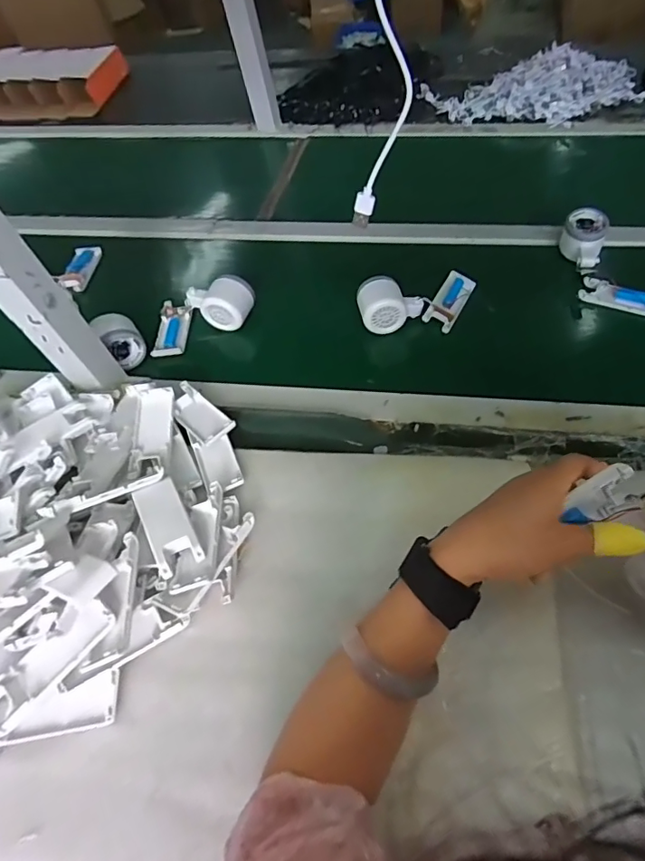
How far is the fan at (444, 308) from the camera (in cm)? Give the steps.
Edge pixels: (355, 296), (475, 287)
Physical span ≈ 15.9 cm
Span in the image = √((475 - 355)² + (296 - 287)²) = 120 px
Focal length ≈ 500 px
Depth = focal length · physical span / span in the image = 500 · 15.9 / 120 = 66.2 cm
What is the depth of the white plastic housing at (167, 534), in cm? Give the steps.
Edge pixels: (136, 490), (171, 576)
Physical span ≈ 8.7 cm
Span in the image = √((171 - 136)² + (576 - 490)²) = 93 px
Depth = focal length · physical span / span in the image = 500 · 8.7 / 93 = 46.8 cm
